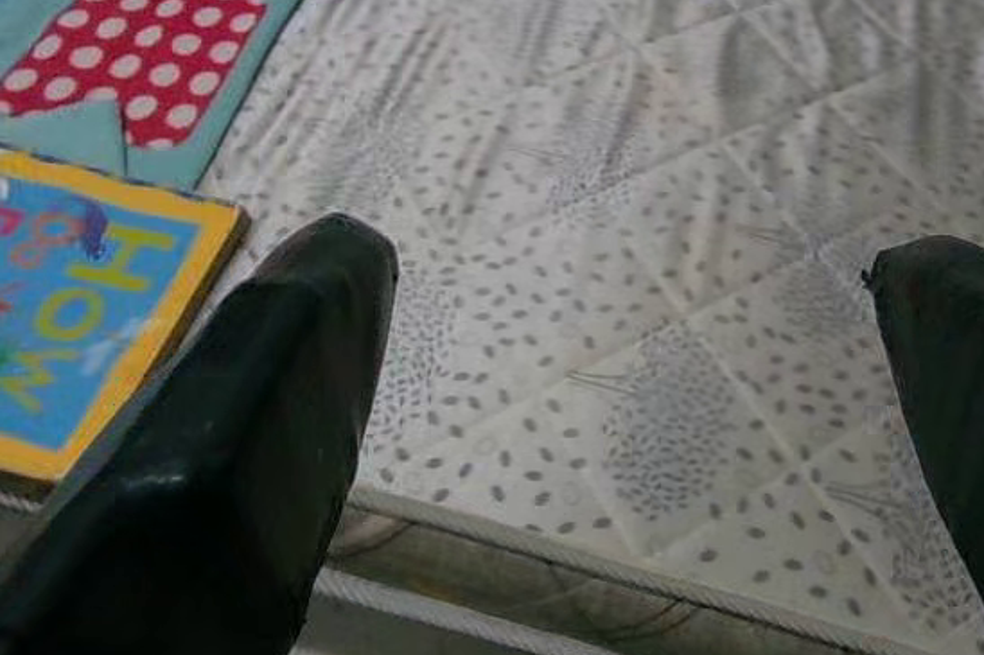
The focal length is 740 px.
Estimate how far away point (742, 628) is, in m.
0.354
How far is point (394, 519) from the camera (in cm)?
36.4
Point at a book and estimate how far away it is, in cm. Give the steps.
Position in the image: (81, 313)
Edges: (44, 480), (122, 182)
Size in the image = √((122 - 44)² + (480 - 182)²) = 308 px
Actual size ≈ 17.0 cm
Depth = focal length · actual size / size in the image = 740 · 17.0 / 308 = 40.8 cm
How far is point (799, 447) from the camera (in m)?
0.395
